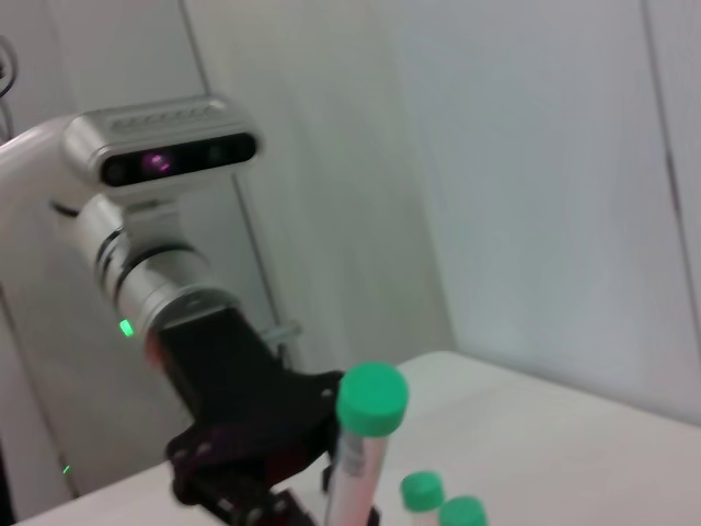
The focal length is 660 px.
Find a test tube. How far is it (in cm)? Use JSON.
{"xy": [422, 488], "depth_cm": 32.0}
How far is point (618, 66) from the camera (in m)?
0.508
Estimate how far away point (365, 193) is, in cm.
114.5
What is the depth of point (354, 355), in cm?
139.0
